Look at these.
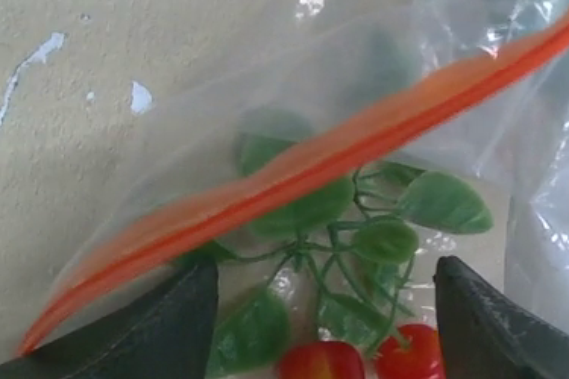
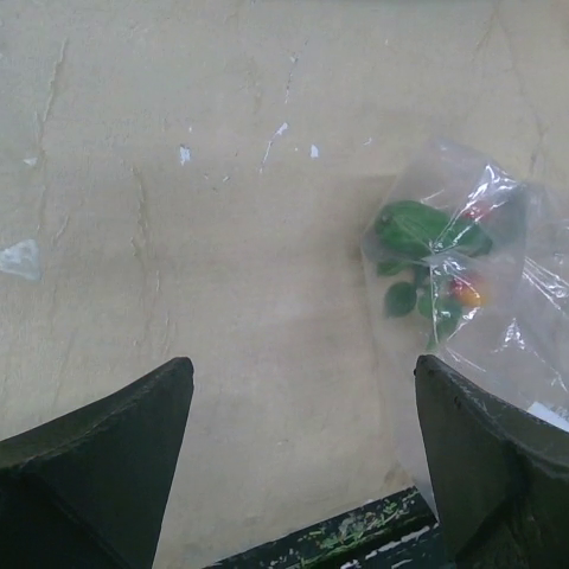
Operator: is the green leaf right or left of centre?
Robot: Right
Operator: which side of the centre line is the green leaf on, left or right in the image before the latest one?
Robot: Right
